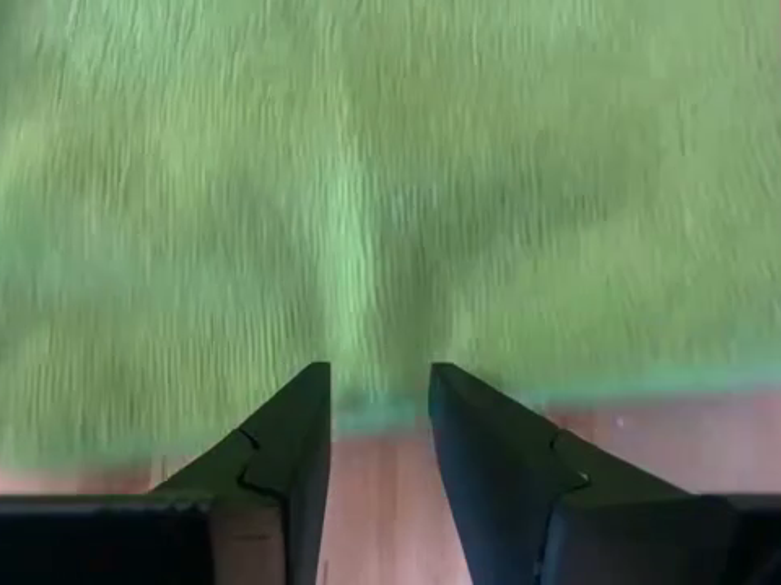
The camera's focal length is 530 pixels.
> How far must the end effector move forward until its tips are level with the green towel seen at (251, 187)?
1 inch
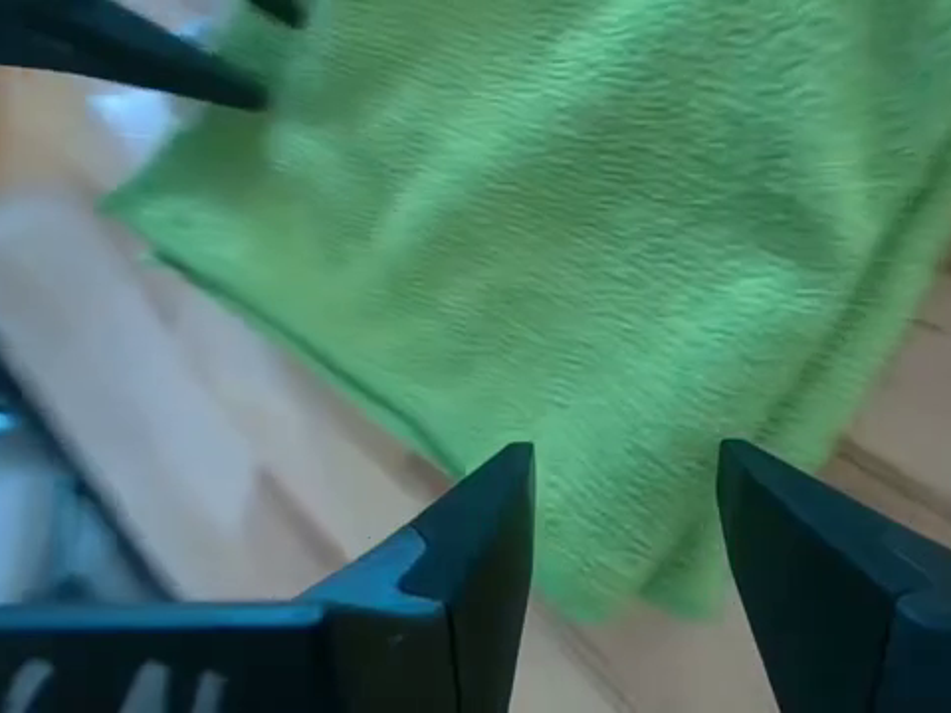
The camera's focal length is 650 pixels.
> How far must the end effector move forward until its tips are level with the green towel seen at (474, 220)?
3 inches
